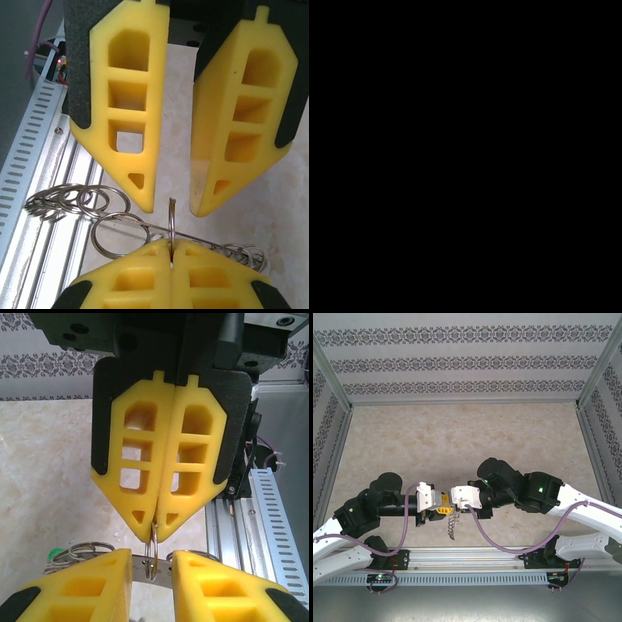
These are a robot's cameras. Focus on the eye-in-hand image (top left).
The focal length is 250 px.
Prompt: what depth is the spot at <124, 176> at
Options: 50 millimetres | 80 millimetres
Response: 80 millimetres

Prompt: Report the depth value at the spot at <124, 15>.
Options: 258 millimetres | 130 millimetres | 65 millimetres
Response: 65 millimetres

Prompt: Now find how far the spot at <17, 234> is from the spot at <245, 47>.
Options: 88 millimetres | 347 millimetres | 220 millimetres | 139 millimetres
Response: 347 millimetres

